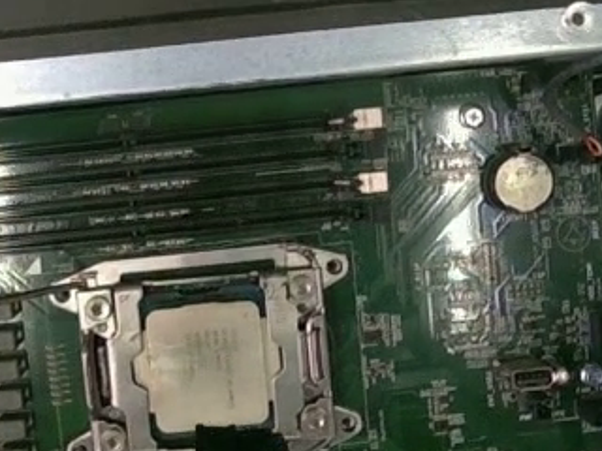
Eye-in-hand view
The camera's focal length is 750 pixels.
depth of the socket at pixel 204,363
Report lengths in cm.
The estimated depth of the socket at pixel 204,363 from the camera is 25.5 cm.
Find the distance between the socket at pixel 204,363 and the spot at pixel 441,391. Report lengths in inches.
The 3D distance between the socket at pixel 204,363 and the spot at pixel 441,391 comes to 3.4 in.
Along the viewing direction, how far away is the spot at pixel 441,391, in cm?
The z-distance from the camera to the spot at pixel 441,391 is 27.7 cm.
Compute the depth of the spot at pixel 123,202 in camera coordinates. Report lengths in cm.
From the viewpoint of this photo, the spot at pixel 123,202 is 25.1 cm away.
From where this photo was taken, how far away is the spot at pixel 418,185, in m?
The z-distance from the camera to the spot at pixel 418,185 is 0.268 m.
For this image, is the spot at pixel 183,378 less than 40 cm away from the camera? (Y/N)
Y
